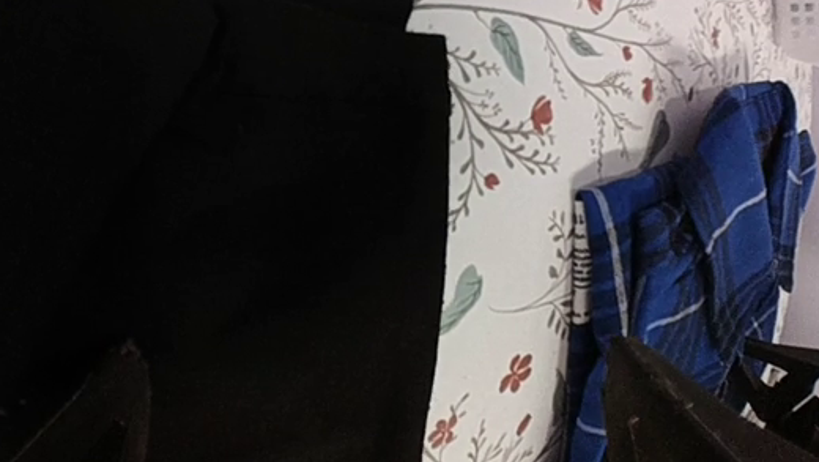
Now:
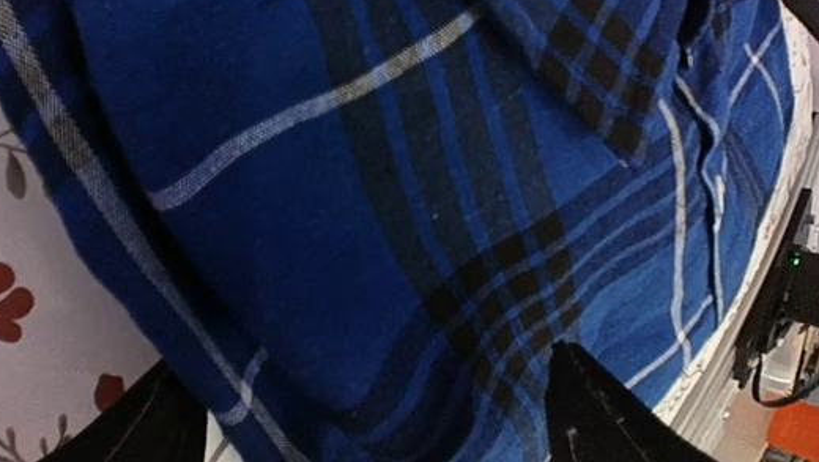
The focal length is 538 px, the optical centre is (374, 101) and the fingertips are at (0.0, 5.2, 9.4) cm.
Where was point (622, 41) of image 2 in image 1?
[734, 317]
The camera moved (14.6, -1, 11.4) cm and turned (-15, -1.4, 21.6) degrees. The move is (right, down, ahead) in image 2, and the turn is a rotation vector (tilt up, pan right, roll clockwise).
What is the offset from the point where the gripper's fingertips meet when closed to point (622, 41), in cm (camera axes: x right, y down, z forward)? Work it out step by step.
Same point in image 1: (734, 317)
Lens distortion: too large to triangulate
Estimated depth ≈ 9.5 cm
Right of the camera ≈ 4.8 cm
Down from the camera ≈ -1.1 cm
Offset = (right, down, depth) - fingertips = (4.8, -1.1, 9.5) - (0.0, 5.2, 9.4) = (4.8, -6.3, 0.1) cm
If I closed now, would that point be between the fingertips? no
